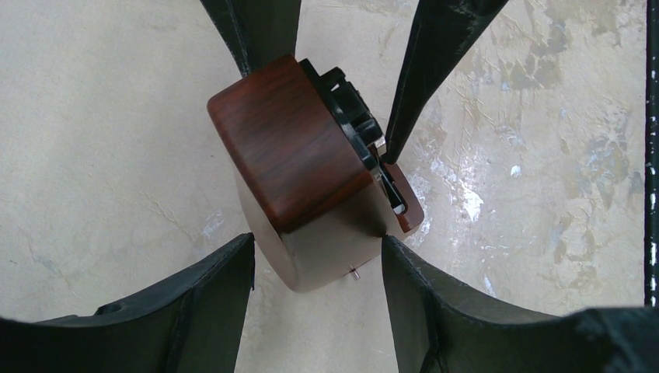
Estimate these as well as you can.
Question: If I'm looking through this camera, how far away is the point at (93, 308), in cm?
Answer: Approx. 25.6 centimeters.

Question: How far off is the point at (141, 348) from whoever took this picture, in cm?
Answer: Approx. 6.1 centimeters.

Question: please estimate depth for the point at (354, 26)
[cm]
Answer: Approx. 30.6 centimeters.

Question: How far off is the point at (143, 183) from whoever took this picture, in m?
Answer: Approx. 0.277 meters.

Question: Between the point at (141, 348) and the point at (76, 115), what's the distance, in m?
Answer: Approx. 0.312 meters.

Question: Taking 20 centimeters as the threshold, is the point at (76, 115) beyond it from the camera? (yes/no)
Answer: Yes.

